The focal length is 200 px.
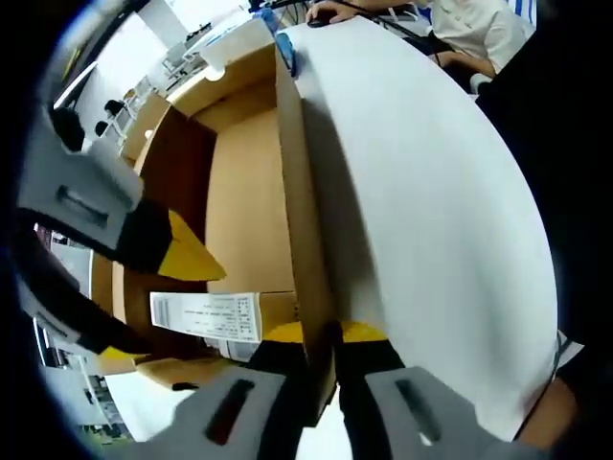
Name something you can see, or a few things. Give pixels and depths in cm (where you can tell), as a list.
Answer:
- white table [431, 193]: 15.2 cm
- person [470, 29]
- brown cardboard shoe box [249, 193]: 19.6 cm
- white barcode label [206, 316]: 10.3 cm

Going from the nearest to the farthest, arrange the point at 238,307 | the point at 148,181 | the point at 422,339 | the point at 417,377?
1. the point at 417,377
2. the point at 238,307
3. the point at 422,339
4. the point at 148,181

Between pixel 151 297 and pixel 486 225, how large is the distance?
29.2cm

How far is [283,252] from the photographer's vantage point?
169 millimetres

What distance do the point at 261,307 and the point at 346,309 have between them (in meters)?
0.072

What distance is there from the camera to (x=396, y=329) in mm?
133

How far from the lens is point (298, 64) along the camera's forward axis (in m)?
0.255

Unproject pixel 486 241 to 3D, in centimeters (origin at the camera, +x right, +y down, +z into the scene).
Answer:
(14.1, 0.8, 12.9)

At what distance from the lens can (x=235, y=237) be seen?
0.186m

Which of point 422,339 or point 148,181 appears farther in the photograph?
point 148,181

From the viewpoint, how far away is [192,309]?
10.7 centimetres

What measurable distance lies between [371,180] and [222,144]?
0.201 metres

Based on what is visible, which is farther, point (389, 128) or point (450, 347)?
point (389, 128)

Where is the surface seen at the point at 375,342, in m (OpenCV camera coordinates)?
(0.026, 0.050, 0.081)

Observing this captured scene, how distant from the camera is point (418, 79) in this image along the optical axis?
189 mm

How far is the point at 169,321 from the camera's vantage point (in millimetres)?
110

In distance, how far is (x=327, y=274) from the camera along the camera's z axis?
15.0 centimetres

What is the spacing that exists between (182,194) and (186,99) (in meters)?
0.124
